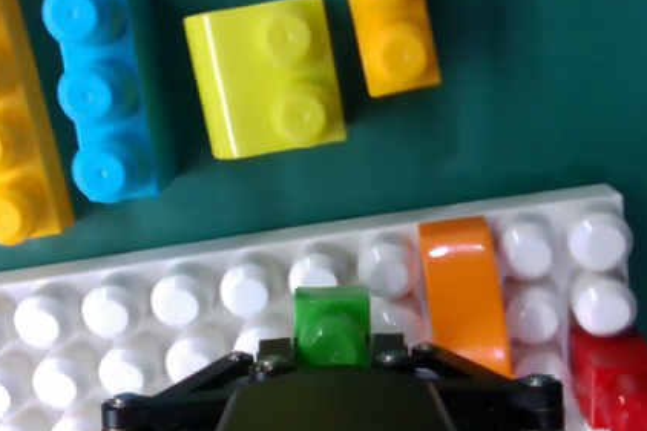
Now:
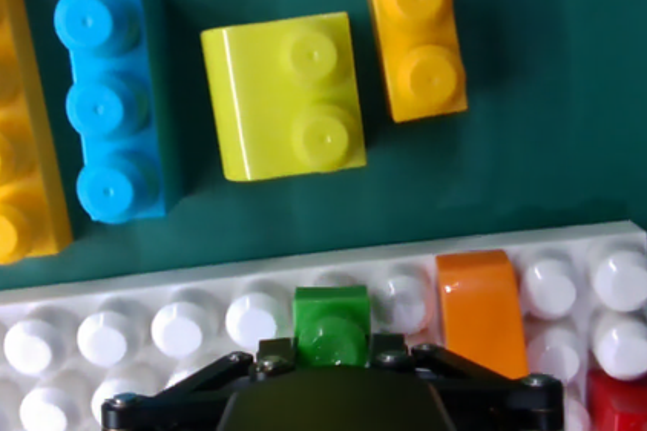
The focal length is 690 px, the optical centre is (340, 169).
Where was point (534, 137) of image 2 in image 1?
[510, 106]
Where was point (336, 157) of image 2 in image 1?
[314, 133]
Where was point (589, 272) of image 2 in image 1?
[566, 234]
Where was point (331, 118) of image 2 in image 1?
[309, 97]
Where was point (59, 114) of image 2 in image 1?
[54, 102]
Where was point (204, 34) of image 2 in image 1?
[187, 20]
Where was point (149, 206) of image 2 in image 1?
[142, 186]
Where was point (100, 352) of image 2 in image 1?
[104, 324]
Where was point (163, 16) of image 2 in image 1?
[148, 4]
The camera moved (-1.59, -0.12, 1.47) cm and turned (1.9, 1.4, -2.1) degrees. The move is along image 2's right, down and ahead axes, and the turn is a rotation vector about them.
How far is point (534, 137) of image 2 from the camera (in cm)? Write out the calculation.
Same point in image 1: (510, 106)
Lens distortion: small
With the camera's turn undone = (510, 106) rotated by (-1.9, -1.4, 2.1) degrees = (494, 135)
Disparity in x = 494 - 534 = -40 px
Pixels from centre = 494 - 340 = 154 px
Depth = (focal length · move right - pixels from centre · move ahead) / disparity = (690 · (-1.59) - 154 · 1.47) / (-40) = (-1097.1 - 226.38) / (-40) = -1323.48 / (-40) = 33.1 cm
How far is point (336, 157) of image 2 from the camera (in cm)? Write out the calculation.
Same point in image 1: (314, 133)
Lens distortion: small
With the camera's turn undone = (314, 133) rotated by (-1.9, -1.4, 2.1) degrees = (298, 155)
Disparity in x = 298 - 336 = -38 px
Pixels from centre = 298 - 340 = -42 px
Depth = (focal length · move right - pixels from centre · move ahead) / disparity = (690 · (-1.59) - (-42) · 1.47) / (-38) = (-1097.1 - (-61.74)) / (-38) = -1035.36 / (-38) = 27.2 cm
